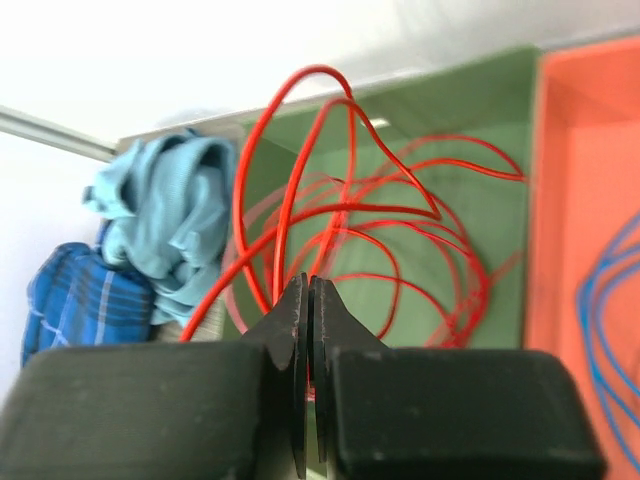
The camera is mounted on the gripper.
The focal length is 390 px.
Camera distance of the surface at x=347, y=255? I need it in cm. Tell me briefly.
About 27.0 centimeters.
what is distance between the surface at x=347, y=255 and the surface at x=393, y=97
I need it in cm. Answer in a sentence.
My estimate is 11.0 centimeters.
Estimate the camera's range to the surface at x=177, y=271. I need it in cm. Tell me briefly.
37.7 centimeters.
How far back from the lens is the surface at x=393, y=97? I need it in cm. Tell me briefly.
About 20.1 centimeters from the camera.
